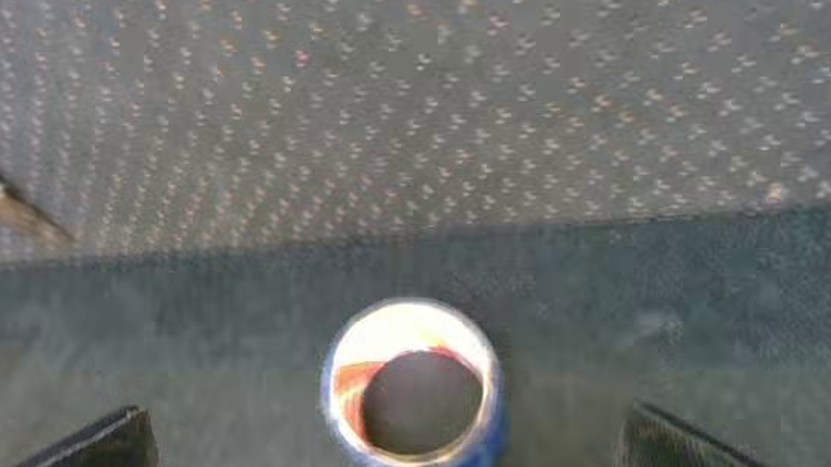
Does the tape roll located at (412, 400) sit on the left-hand side of the gripper in this picture?

No

Along the direction of approach, how far does the tape roll located at (412, 400) lie ahead of the tips?

About 157 mm

